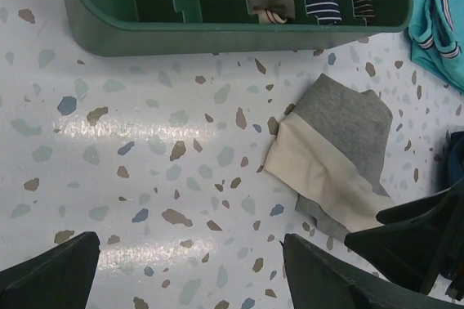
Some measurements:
Prompt: As seen in the frame, on which horizontal side of the cloth seen at (328, 147) are the fingertips?
Response: left

Prompt: The grey fabric seen at (261, 2) moves left: farther from gripper? (Y/N)
Response: N

Prompt: Is the cloth seen at (328, 147) down or up from the grey fabric seen at (261, 2) as it appears in the image?
Response: down

Prompt: Will the fingertips stop short of the cloth seen at (328, 147) if the gripper is pushed forward 20 centimeters? (Y/N)
Response: N

